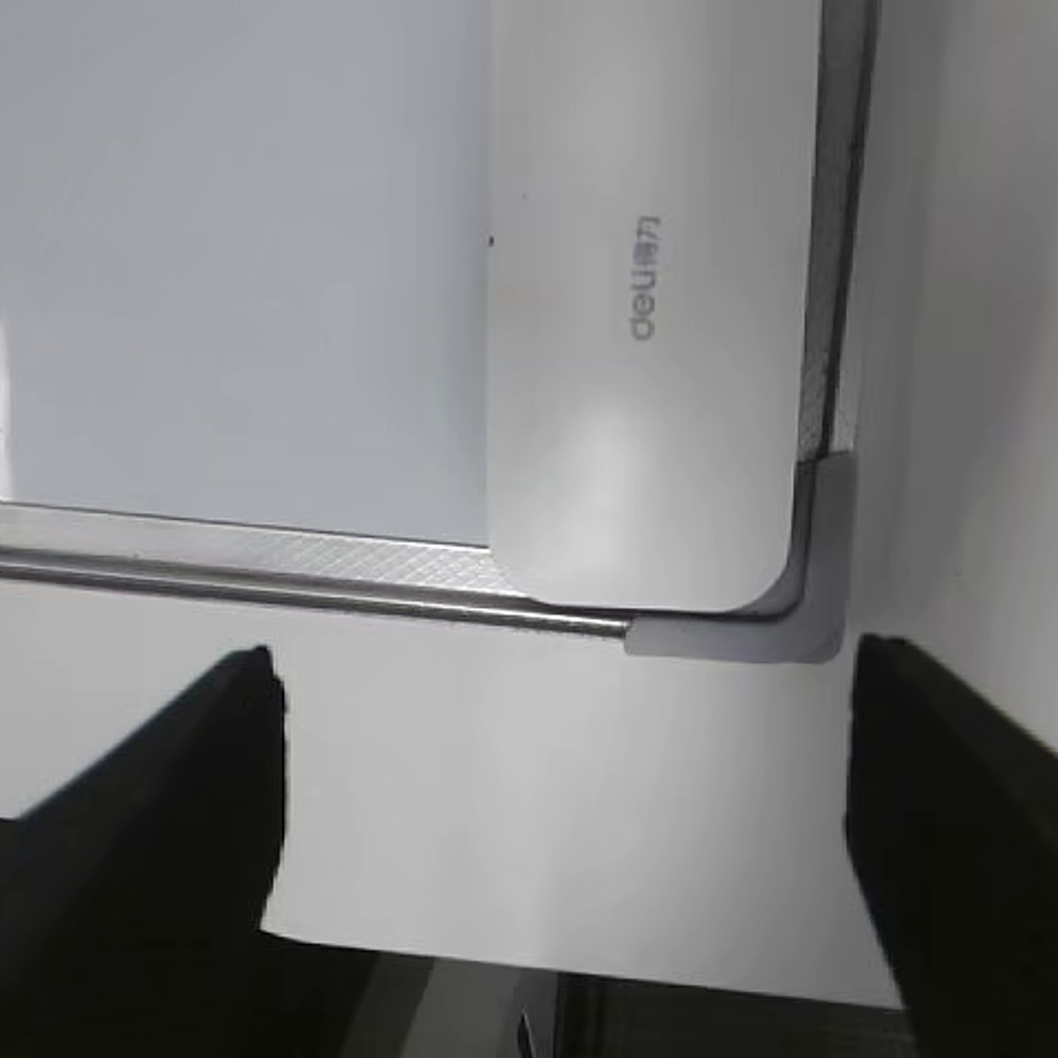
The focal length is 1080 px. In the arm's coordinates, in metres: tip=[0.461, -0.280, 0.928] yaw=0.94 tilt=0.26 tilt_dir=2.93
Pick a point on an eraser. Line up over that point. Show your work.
Eraser: pixel (653, 289)
Spot straight below the gripper: (604, 518)
Error right in the picture ≈ 0.009 m
Error up in the picture ≈ 0.046 m
Picture right, in the arm's axes = (cos(yaw), sin(yaw)) = (cos(0.94), sin(0.94)) = (0.590, 0.808)
Picture up, in the arm's axes = (-sin(yaw), cos(yaw)) = (-0.808, 0.590)
Move = error right * picture right + error up * picture up = 0.009 * (0.590, 0.808) + 0.046 * (-0.808, 0.590) = (-0.032, 0.034) m
Goal = tip + move = (0.461, -0.280) + (-0.032, 0.034) = (0.429, -0.246) m
Length of the move = sqrt((-0.032)^2 + 0.034^2) = 0.047 m
Lined up before the move (within 0.02 m)? 0.047 >= 0.02, so no
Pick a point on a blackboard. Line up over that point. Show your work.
Blackboard: pixel (173, 245)
Spot straight below the gripper: (604, 518)
Error right in the picture ≈ -0.102 m
Error up in the picture ≈ 0.055 m
Picture right, in the arm's axes = (cos(yaw), sin(yaw)) = (cos(0.94), sin(0.94)) = (0.590, 0.808)
Picture up, in the arm's axes = (-sin(yaw), cos(yaw)) = (-0.808, 0.590)
Move = error right * picture right + error up * picture up = -0.102 * (0.590, 0.808) + 0.055 * (-0.808, 0.590) = (-0.105, -0.050) m
Goal = tip + move = (0.461, -0.280) + (-0.105, -0.050) = (0.356, -0.330) m
Length of the move = sqrt((-0.105)^2 + (-0.050)^2) = 0.116 m
Lined up before the move (within 0.02 m)? 0.116 >= 0.02, so no
